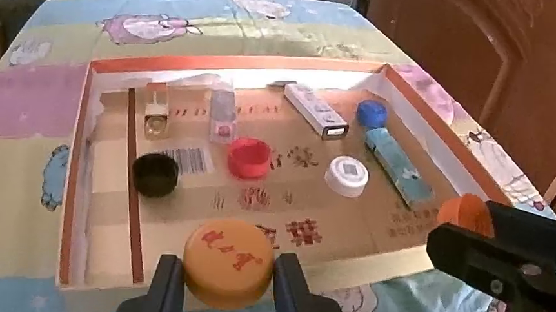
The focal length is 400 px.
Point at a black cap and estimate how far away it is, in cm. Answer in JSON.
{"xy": [156, 175], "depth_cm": 24.9}
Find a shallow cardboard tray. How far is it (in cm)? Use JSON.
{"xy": [364, 266], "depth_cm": 19.9}
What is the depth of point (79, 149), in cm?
25.1
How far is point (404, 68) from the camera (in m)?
0.48
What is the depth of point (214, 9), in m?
0.55
